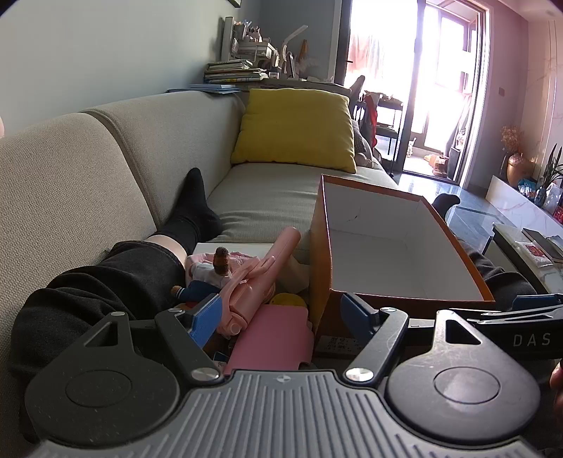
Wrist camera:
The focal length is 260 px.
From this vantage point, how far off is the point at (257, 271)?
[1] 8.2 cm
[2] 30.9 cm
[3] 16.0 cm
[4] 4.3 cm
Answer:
2
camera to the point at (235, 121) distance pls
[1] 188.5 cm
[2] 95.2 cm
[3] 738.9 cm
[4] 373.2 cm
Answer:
2
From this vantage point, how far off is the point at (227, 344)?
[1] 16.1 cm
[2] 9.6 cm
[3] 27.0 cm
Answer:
3
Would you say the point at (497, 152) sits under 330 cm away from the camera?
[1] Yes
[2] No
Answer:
1
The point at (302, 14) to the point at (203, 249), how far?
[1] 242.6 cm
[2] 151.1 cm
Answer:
1
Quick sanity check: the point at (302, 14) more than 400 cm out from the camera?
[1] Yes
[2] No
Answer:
2
